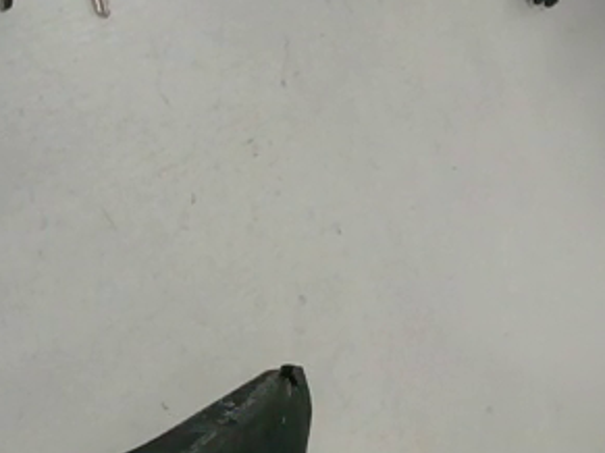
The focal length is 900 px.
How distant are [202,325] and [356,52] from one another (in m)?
0.153

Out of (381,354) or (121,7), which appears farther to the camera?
(381,354)

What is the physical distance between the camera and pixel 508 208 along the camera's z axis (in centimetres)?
49.0

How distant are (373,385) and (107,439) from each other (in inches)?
4.98

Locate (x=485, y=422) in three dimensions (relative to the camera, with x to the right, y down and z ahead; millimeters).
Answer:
(95, 103, 460)

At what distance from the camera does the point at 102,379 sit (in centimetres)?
34.8

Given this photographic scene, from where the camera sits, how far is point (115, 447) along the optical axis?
348 millimetres

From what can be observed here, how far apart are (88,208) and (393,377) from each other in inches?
6.29

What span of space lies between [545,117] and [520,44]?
44mm

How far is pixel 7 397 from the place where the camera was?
32.9cm

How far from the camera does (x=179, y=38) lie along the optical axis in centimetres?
38.5

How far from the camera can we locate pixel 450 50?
477 millimetres

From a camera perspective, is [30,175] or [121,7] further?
[121,7]

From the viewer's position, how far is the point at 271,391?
0.136 meters

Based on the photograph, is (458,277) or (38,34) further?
(458,277)

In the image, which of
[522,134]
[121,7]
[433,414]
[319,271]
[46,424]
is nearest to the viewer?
[46,424]

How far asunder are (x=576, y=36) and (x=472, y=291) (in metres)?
0.190

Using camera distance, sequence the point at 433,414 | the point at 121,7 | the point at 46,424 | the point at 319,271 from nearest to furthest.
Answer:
the point at 46,424
the point at 121,7
the point at 319,271
the point at 433,414

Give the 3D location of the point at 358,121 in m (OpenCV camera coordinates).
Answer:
(0.028, -0.049, 0.434)

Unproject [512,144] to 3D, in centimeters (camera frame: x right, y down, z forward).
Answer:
(11.8, -4.6, 49.7)

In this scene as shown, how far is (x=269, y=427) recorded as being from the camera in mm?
131

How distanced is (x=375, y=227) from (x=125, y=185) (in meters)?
0.122

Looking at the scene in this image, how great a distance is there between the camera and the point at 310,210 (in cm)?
41.1
